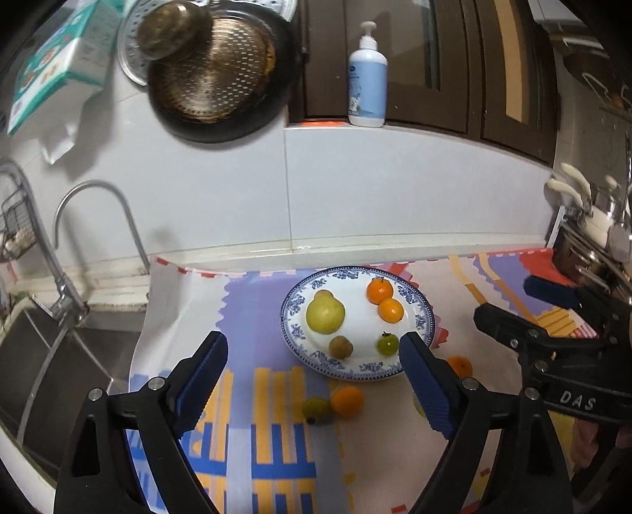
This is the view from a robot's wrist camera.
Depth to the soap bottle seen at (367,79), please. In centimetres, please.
27.2 centimetres
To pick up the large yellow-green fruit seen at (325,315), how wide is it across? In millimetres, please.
48 millimetres
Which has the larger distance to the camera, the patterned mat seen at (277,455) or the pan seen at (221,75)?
the pan
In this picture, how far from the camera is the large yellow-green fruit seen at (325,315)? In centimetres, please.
29.5 centimetres
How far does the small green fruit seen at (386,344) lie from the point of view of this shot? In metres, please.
0.270 metres
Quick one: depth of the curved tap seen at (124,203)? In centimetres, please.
24.5 centimetres
